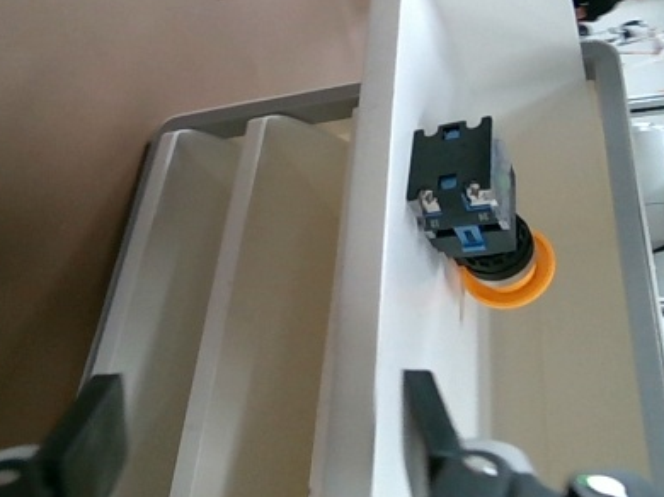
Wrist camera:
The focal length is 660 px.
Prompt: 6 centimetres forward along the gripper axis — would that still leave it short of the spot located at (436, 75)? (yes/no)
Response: yes

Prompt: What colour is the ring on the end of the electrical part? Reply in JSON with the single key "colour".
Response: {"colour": "orange"}

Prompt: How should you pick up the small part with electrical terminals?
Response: Grip it gently by the sides of its block-shaped body, keeping pressure off the metal screw terminals.

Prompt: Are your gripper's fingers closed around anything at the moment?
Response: No, the fingers are apart with nothing held between them.

